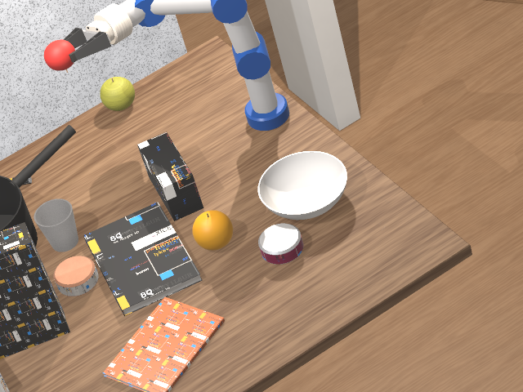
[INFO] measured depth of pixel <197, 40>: 537 centimeters
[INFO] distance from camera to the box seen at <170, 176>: 344 centimeters
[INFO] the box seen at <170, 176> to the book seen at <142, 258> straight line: 18 centimeters
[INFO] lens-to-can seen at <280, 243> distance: 332 centimeters
